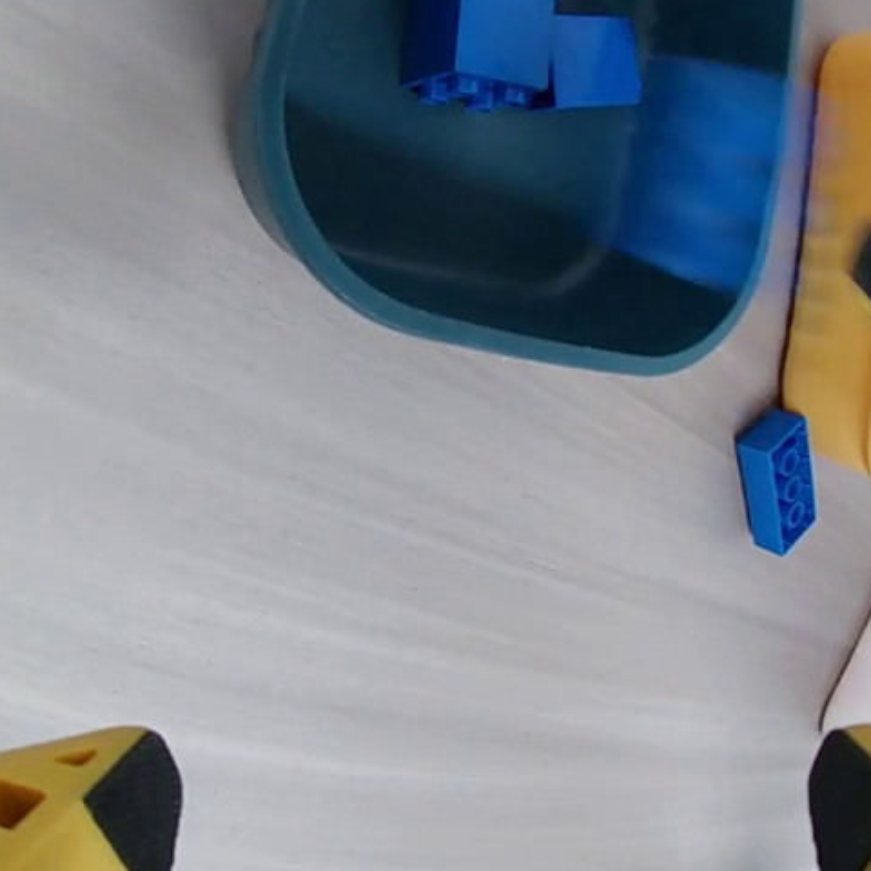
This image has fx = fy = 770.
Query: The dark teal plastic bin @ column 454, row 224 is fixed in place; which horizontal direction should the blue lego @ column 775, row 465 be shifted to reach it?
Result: Left
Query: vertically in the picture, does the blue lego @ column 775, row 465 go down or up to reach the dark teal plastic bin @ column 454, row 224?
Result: Up
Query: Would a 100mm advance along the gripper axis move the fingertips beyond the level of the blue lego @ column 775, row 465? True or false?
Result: False
